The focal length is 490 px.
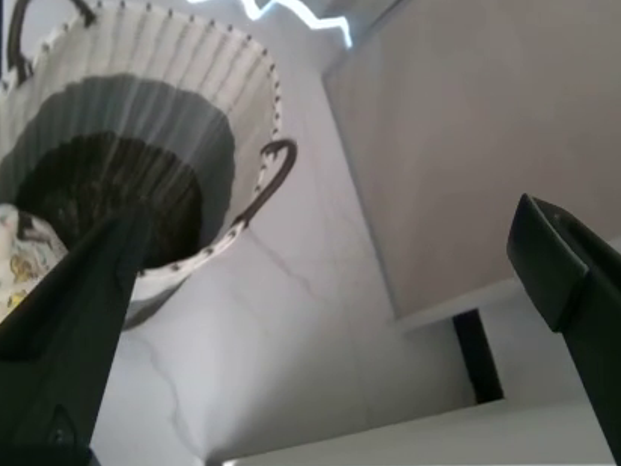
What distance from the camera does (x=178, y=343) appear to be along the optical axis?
0.958 meters

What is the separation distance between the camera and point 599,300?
146 mm

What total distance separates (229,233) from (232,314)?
0.503 m

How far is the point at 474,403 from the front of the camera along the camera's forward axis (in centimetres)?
131.4

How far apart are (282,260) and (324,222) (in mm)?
180

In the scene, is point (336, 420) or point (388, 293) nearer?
point (336, 420)

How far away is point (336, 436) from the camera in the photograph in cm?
106.2

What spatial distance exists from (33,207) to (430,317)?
909 mm

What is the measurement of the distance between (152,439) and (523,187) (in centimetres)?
89.2

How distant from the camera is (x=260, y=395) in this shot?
1.007 meters

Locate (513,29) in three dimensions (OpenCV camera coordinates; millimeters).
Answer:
(445, -446, 1066)

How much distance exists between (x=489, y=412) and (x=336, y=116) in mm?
890

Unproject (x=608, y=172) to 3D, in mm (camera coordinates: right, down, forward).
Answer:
(560, -114, 924)

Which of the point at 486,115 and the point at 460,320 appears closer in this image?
the point at 486,115

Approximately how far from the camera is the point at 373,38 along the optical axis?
54.39 inches

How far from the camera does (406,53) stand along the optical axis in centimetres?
129.1

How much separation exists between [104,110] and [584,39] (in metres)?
0.914

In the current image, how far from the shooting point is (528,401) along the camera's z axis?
1194mm

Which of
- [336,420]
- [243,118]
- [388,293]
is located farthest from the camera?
[388,293]

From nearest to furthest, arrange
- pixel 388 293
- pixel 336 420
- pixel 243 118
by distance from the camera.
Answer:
pixel 243 118 → pixel 336 420 → pixel 388 293

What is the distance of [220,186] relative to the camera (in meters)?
0.827

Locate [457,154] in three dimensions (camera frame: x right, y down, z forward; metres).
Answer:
(0.351, -0.187, 1.170)

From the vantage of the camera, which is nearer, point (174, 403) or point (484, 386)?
point (174, 403)
